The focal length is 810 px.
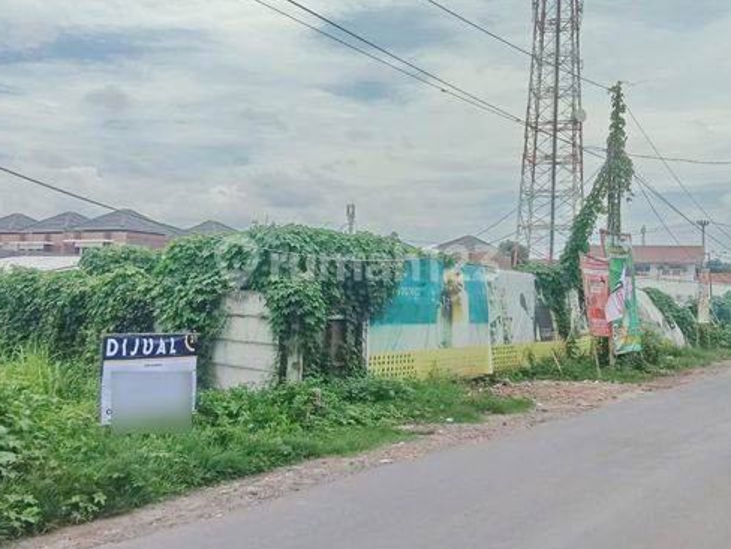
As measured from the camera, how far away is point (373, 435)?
1028cm

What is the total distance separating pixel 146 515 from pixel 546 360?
542 inches

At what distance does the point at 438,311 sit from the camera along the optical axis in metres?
15.5

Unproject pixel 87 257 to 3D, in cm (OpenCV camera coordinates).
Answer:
(-545, -34, 1589)

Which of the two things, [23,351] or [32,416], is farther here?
[23,351]

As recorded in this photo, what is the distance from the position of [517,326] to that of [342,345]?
21.5ft

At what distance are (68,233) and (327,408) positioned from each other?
44.4 metres

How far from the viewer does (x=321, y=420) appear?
1057 centimetres

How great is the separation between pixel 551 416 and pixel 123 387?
23.4 feet

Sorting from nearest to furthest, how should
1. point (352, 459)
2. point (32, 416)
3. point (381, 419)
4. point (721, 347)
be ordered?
point (32, 416) → point (352, 459) → point (381, 419) → point (721, 347)

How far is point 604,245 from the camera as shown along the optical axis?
21.2 m

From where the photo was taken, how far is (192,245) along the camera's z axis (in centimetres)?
1321

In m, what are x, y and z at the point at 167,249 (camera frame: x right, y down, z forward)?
(-3.35, -0.42, 13.71)

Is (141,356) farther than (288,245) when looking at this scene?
No

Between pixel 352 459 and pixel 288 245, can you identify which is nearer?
pixel 352 459

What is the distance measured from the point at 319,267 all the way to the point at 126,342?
4666mm

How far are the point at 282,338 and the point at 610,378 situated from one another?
392 inches

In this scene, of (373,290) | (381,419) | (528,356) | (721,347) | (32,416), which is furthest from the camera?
(721,347)

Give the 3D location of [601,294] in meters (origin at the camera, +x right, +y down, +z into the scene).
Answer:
(5.89, 0.50, 20.39)

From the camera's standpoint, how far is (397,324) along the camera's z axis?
14389 mm

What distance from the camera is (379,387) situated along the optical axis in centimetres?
1253

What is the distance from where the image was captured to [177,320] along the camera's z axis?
1278cm

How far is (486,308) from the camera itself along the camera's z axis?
17119mm
